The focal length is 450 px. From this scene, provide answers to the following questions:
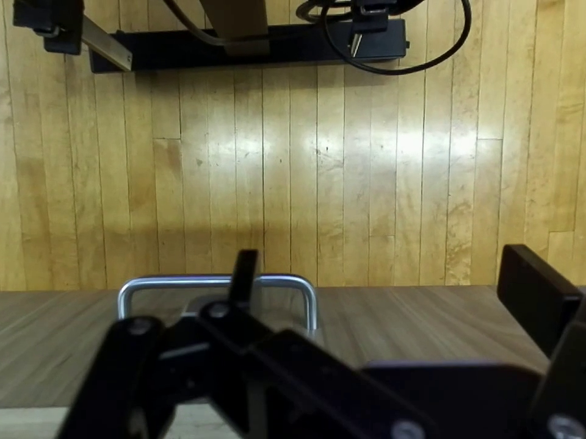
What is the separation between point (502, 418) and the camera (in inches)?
3.26

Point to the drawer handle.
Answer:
(206, 281)

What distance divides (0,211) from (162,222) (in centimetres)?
33.4

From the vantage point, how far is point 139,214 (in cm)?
93.7

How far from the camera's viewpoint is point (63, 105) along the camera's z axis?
0.909 meters

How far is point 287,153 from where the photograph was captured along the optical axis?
3.053ft

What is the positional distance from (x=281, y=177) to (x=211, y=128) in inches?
6.89

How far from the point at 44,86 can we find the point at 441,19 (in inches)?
31.61

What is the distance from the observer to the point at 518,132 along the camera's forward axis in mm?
932

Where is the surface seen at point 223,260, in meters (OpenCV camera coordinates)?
(-0.149, 0.088, 0.955)

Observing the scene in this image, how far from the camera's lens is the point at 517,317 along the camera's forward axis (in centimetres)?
14.9

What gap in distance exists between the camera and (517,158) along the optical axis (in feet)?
3.088

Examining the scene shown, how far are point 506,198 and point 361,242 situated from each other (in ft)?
1.067

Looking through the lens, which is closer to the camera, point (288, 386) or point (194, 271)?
point (288, 386)

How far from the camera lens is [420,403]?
86mm

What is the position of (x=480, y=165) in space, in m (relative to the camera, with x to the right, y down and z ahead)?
(0.395, -0.114, 0.942)

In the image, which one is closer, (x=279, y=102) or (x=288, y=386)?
(x=288, y=386)

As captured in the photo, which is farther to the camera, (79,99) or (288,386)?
(79,99)
